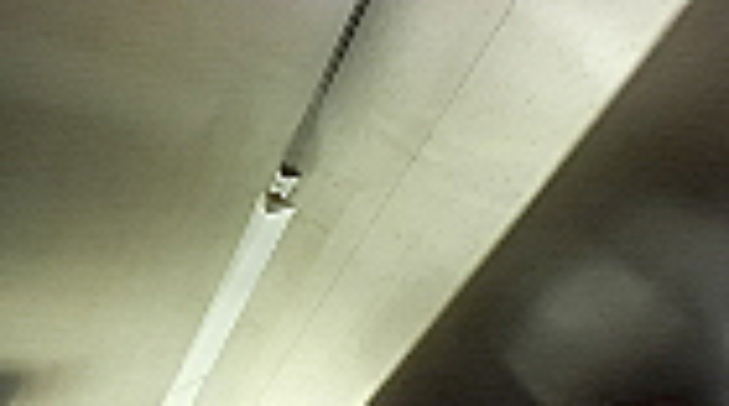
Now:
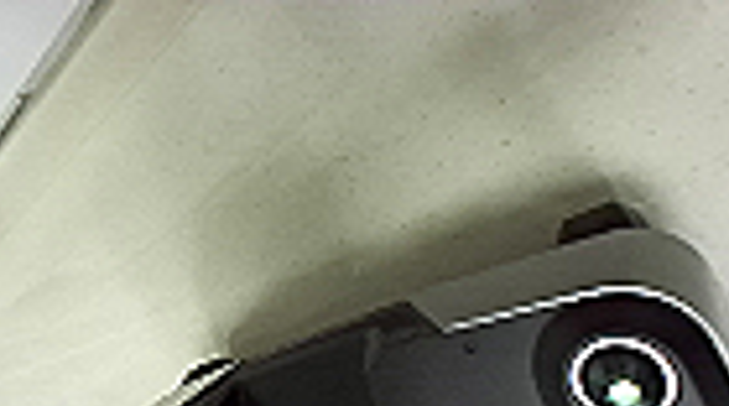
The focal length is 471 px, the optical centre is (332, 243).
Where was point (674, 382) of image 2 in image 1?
out of view
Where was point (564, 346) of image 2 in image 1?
out of view
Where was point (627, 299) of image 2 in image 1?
out of view
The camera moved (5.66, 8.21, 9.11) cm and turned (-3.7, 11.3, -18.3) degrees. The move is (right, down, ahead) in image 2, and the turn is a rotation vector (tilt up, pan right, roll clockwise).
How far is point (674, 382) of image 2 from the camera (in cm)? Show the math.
Same point in image 1: out of view, so can't triangulate
Estimated depth ~ 26.8 cm
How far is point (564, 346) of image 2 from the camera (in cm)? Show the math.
Same point in image 1: out of view, so can't triangulate
Estimated depth ~ 29.4 cm
